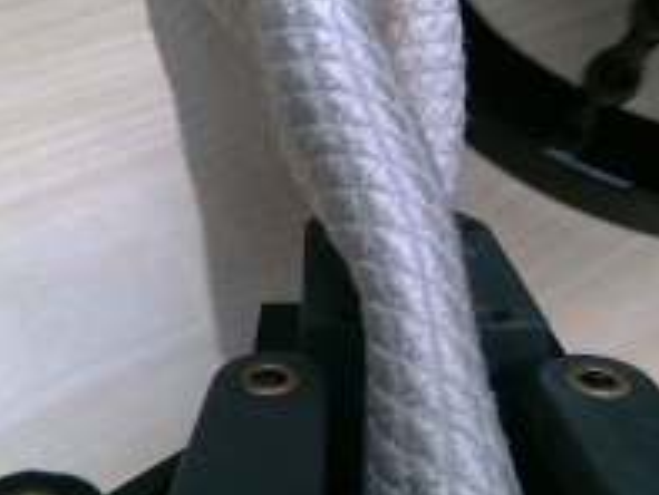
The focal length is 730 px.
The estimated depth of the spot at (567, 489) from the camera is 6.6 cm.
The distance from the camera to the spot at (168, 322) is 21.3 cm.
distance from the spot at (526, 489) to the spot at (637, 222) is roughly 19.3 cm
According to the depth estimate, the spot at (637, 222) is 24.4 cm from the camera.
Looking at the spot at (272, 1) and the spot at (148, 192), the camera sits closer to the spot at (272, 1).
